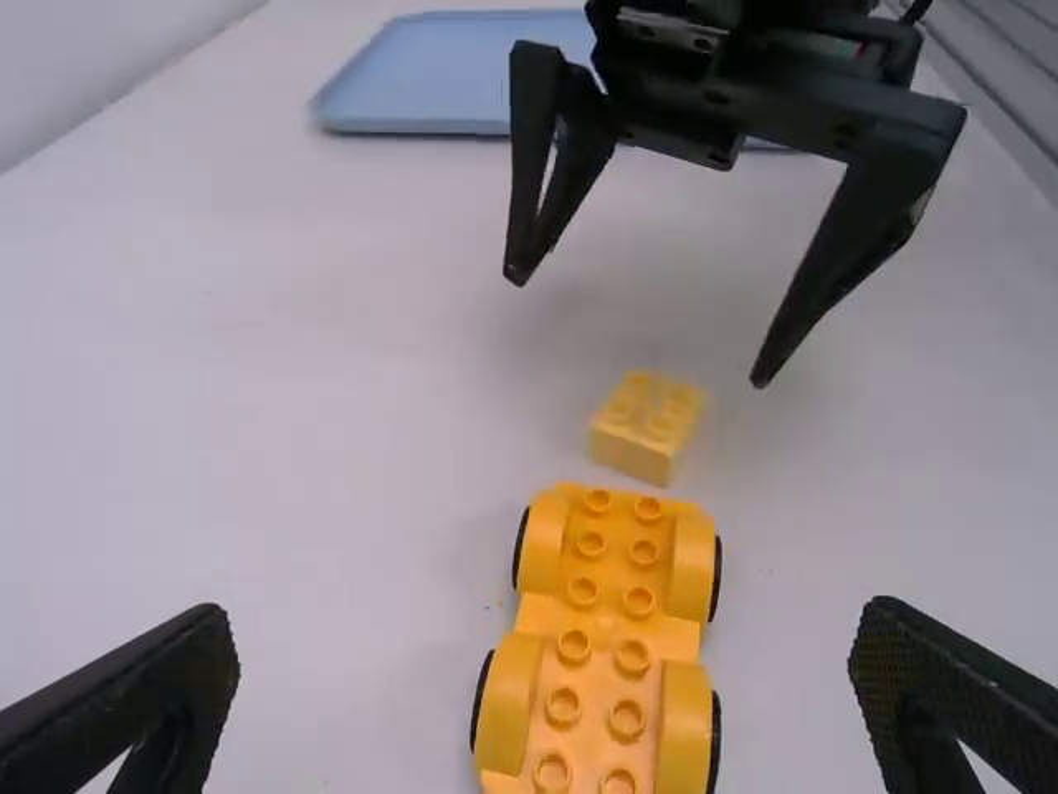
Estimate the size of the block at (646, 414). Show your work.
Physical size ≈ 4.3 cm
Edge pixels: (621, 472), (664, 375)
Apparent size = √((664 − 621)² + (472 − 375)²) = 106 px
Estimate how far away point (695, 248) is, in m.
0.35
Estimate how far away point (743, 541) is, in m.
0.22
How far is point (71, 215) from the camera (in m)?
0.39
